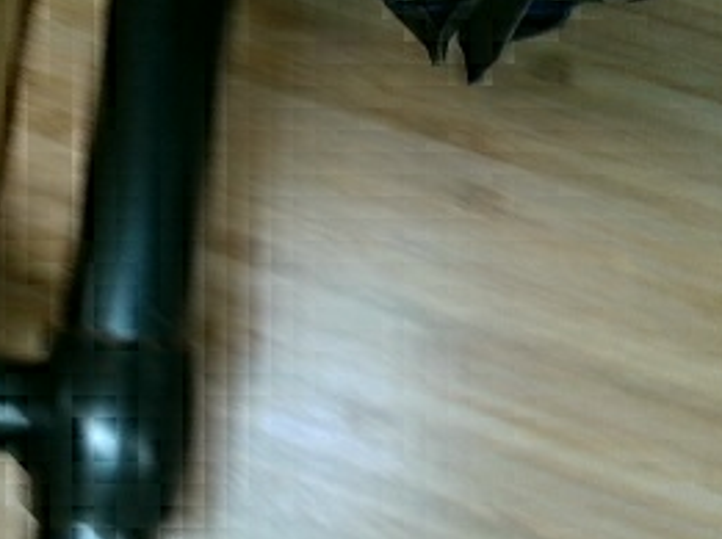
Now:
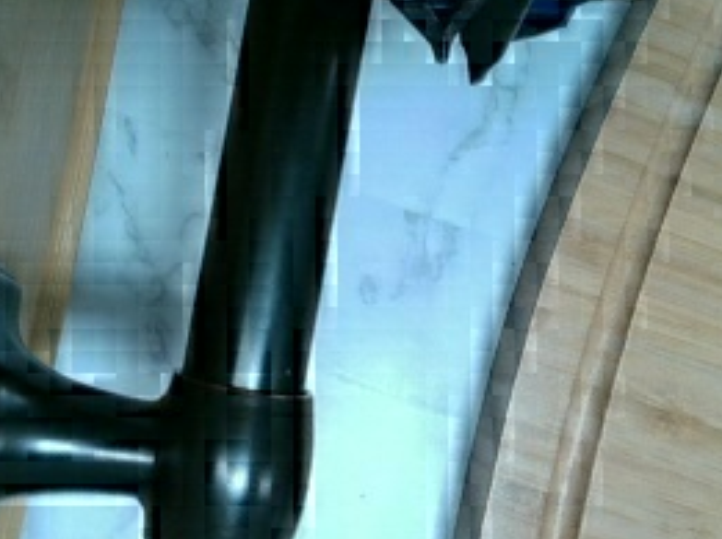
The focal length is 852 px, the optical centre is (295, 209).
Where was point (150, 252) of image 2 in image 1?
out of view
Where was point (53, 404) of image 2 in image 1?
moved
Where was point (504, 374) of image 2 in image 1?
out of view
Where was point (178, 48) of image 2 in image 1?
out of view
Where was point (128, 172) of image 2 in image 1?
out of view
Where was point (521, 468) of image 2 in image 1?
out of view
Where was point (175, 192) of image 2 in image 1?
out of view
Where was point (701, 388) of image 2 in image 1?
out of view
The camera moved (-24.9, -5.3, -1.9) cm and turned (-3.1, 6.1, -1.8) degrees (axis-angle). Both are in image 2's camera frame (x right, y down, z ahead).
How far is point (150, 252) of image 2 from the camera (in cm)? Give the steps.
Match in image 1: out of view, so can't triangulate
Estimated depth ≈ 22.6 cm
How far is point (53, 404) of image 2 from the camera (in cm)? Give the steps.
Match in image 1: it moved, so can't triangulate
Estimated depth ≈ 12.5 cm
